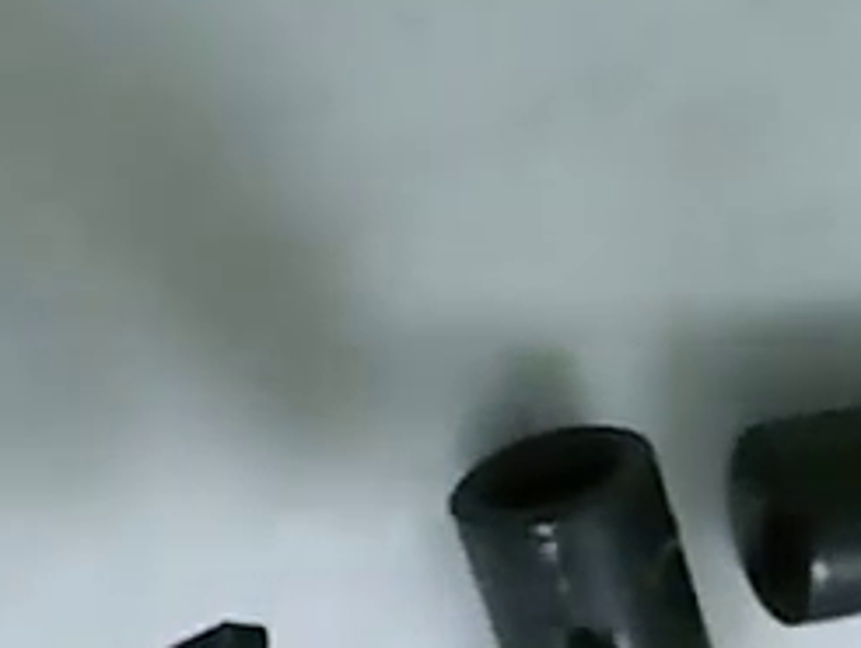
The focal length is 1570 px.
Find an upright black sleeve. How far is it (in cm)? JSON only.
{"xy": [561, 513], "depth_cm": 13.2}
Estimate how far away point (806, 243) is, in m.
0.14
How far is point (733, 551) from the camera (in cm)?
14.9
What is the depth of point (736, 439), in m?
0.14
